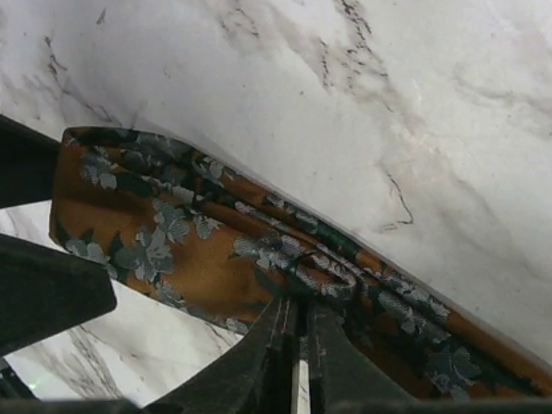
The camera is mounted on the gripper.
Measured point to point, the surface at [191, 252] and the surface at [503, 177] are 9 cm apart.
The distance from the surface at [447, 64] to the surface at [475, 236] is 4 cm.
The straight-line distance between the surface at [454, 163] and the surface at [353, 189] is 3 cm.
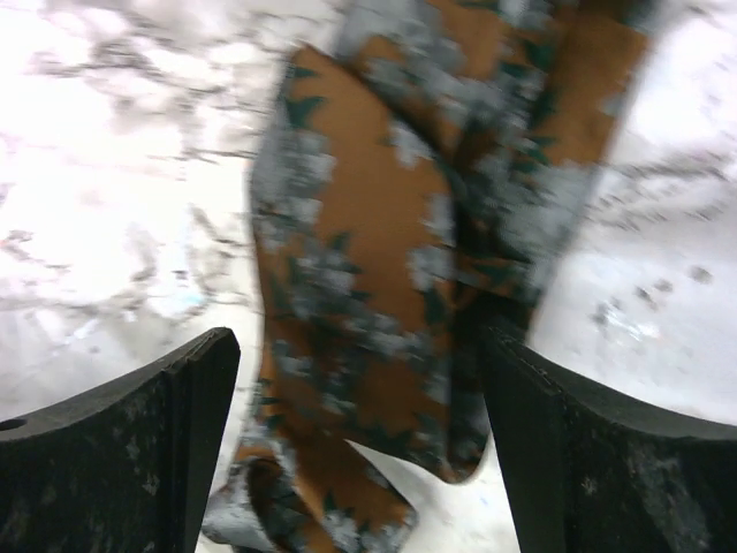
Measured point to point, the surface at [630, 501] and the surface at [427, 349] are 9 cm apart.
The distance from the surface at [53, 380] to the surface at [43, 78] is 18 cm.
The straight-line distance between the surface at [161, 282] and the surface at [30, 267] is 9 cm.
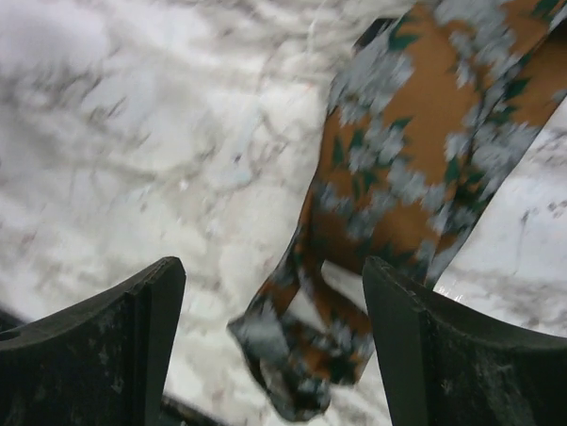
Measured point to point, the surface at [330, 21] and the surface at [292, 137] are 8 cm apart.
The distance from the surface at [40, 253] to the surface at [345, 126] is 28 cm.
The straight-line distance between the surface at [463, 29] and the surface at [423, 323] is 16 cm.
